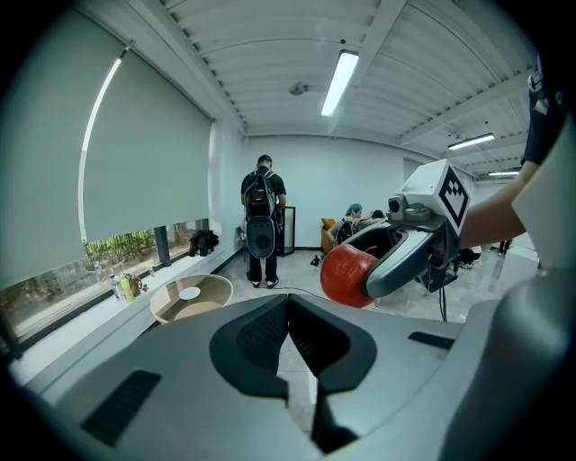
depth at point (207, 226) (feet): 7.5
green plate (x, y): Can't see any green plate
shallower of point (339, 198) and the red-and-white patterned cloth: Not in view
sensor-to-apple distance (feet): 0.4
